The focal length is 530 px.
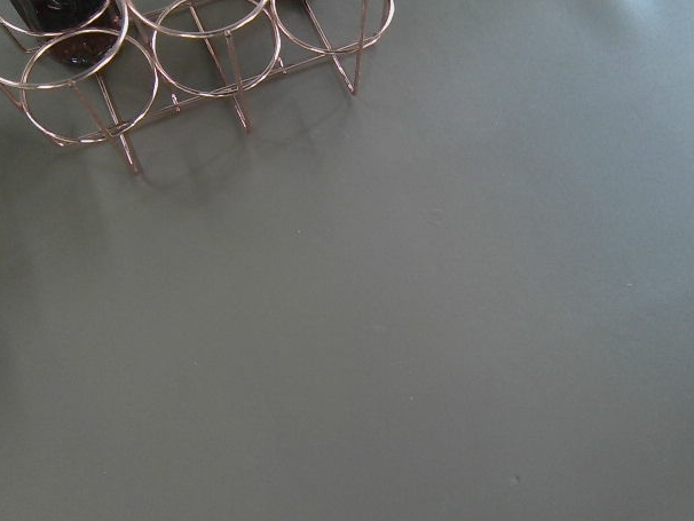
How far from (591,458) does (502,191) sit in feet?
0.669

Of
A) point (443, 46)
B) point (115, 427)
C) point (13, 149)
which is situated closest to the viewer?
point (115, 427)

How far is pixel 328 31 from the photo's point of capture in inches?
17.64

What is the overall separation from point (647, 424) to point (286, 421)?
25.5cm

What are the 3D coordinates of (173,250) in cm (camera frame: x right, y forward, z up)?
(-12.6, 38.9, 0.7)

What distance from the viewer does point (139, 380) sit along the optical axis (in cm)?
36.2

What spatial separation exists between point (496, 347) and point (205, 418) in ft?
0.684

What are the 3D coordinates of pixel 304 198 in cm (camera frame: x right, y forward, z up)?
(-3.3, 40.5, 4.7)

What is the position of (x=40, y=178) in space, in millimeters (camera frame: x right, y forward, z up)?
(-227, 398, 61)

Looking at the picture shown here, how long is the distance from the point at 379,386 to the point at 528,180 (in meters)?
0.200

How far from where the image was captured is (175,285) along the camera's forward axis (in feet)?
1.251

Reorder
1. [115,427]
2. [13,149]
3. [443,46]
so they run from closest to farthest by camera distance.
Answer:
[115,427]
[13,149]
[443,46]

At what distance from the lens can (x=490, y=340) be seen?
1.257 ft

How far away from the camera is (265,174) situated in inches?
16.11

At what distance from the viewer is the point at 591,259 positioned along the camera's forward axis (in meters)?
0.405

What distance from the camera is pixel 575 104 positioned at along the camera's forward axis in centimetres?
44.2

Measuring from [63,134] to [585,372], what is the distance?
427mm

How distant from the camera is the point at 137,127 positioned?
0.414m

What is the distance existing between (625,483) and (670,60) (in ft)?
1.165

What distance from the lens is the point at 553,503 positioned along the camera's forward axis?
1.164ft

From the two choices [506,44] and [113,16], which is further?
[506,44]

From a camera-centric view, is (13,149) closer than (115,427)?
No
